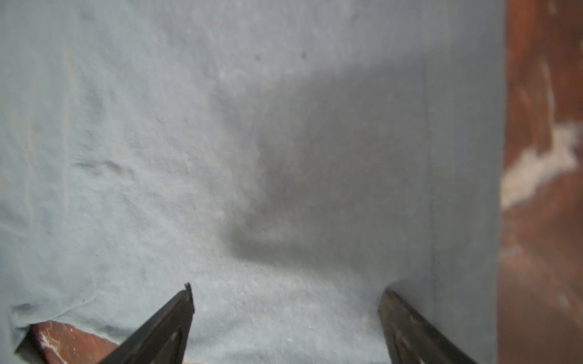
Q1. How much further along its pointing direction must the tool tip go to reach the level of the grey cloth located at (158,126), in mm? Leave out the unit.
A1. 50

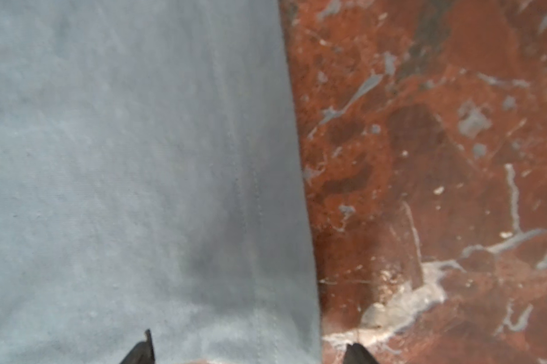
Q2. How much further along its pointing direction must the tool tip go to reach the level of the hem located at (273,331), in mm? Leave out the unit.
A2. 14

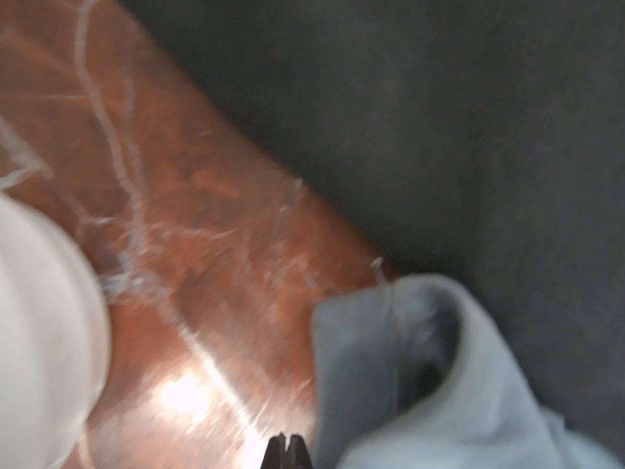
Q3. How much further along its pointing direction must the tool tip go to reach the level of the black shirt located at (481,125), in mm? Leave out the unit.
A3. 22

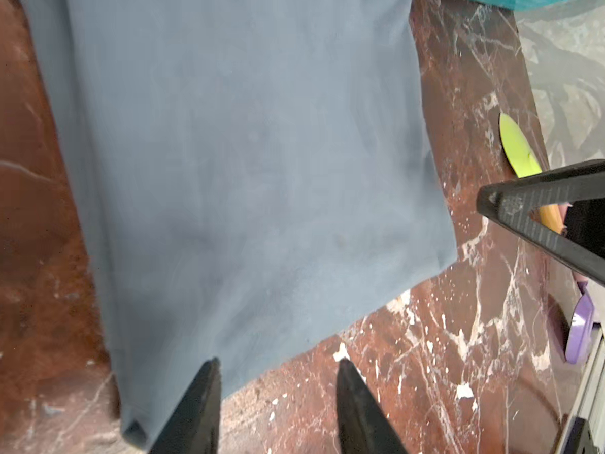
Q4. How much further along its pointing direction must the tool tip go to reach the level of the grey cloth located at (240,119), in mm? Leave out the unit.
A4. 80

